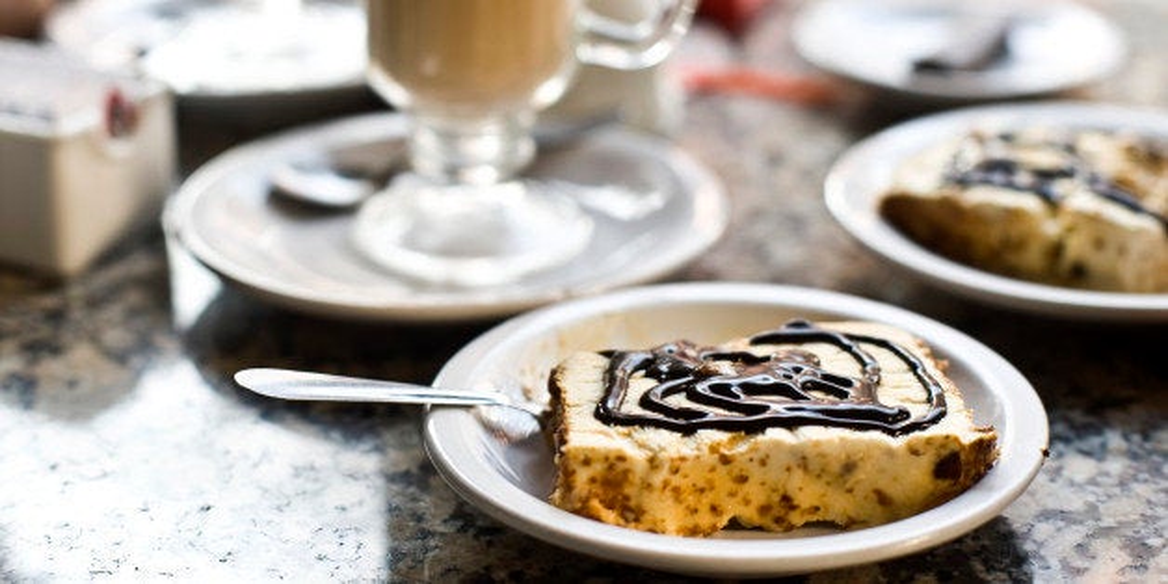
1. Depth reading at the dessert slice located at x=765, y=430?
~22.6 in.
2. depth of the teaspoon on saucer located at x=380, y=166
~32.1 in.
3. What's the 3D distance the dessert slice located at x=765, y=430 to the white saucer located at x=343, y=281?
~7.6 in.
